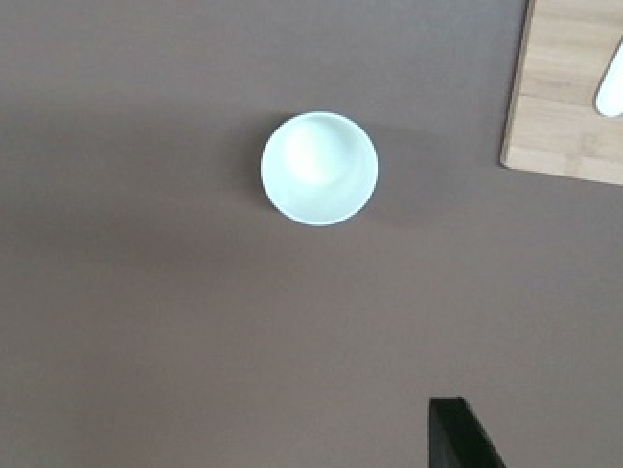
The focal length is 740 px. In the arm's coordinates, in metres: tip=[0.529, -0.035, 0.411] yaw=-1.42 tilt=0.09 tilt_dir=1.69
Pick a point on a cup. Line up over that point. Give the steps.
Cup: pixel (321, 162)
Going straight down, the gripper lands at: (284, 164)
Error right in the image: about 0.026 m
Error up in the image: about 0.000 m
Image right, in the arm's axes = (cos(yaw), sin(yaw)) = (cos(-1.42), sin(-1.42)) = (0.150, -0.989)
Image up, in the arm's axes = (-sin(yaw), cos(yaw)) = (0.989, 0.150)
Move = error right * image right + error up * image up = 0.026 * (0.150, -0.989) + 0.000 * (0.989, 0.150) = (0.004, -0.026) m
Target = tip + move = (0.529, -0.035) + (0.004, -0.026) = (0.533, -0.061) m
Distance to move = sqrt(0.004^2 + (-0.026)^2) = 0.026 m
Lined up before moving (within 0.02 m)? 0.026 >= 0.02, so no
